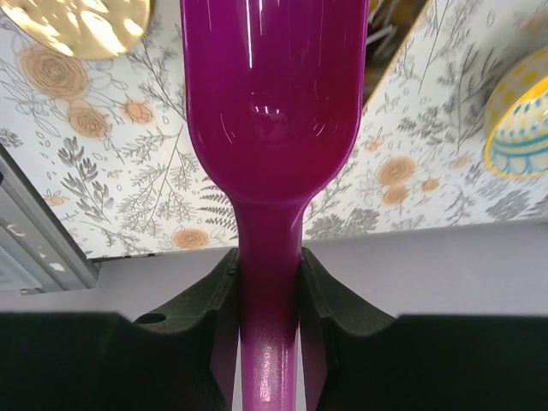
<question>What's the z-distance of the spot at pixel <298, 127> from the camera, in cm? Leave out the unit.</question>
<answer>11.0</answer>
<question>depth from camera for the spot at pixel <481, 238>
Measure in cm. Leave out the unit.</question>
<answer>49.9</answer>
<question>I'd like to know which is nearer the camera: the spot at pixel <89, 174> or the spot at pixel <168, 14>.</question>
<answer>spot at pixel <168, 14></answer>
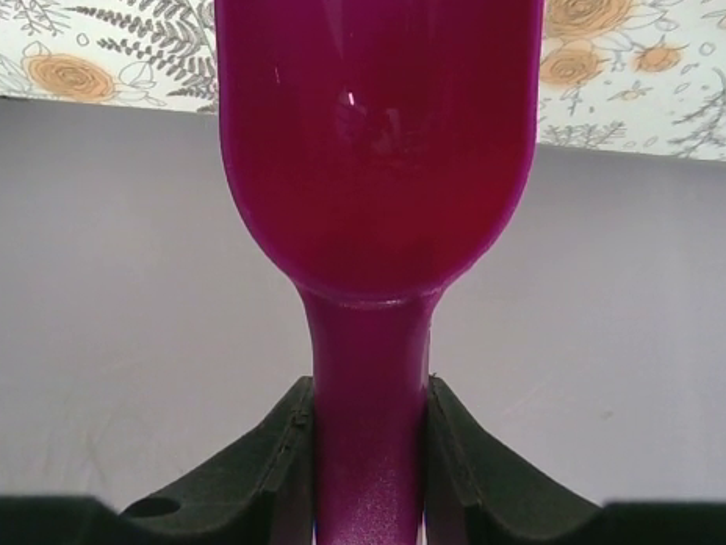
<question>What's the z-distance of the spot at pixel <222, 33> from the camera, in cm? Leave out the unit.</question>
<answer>11.0</answer>
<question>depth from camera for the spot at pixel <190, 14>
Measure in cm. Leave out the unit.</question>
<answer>25.8</answer>
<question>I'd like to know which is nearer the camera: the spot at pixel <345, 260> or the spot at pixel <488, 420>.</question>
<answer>spot at pixel <345, 260></answer>
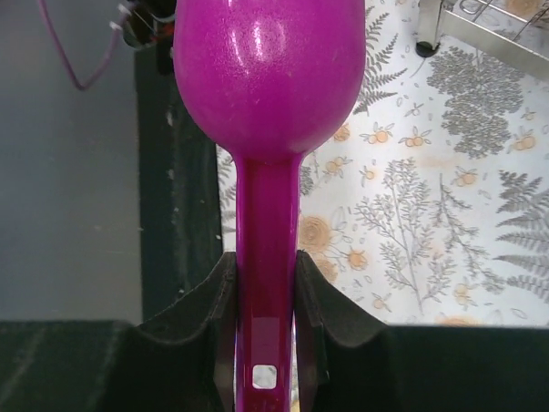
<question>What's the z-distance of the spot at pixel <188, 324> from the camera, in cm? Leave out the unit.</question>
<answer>7.6</answer>
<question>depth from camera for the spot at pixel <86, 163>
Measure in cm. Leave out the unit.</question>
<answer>52.9</answer>
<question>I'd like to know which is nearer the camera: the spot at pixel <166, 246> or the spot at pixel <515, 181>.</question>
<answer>spot at pixel <515, 181></answer>
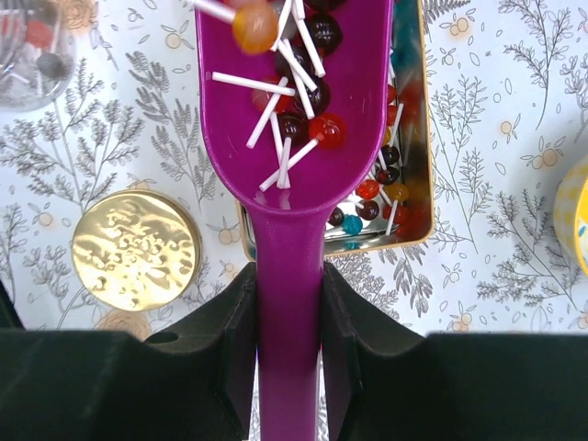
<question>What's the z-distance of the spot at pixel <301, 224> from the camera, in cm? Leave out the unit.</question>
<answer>11.0</answer>
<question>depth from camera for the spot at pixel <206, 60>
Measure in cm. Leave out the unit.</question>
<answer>10.9</answer>
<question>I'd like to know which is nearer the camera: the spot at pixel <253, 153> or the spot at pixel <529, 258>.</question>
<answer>spot at pixel <253, 153></answer>
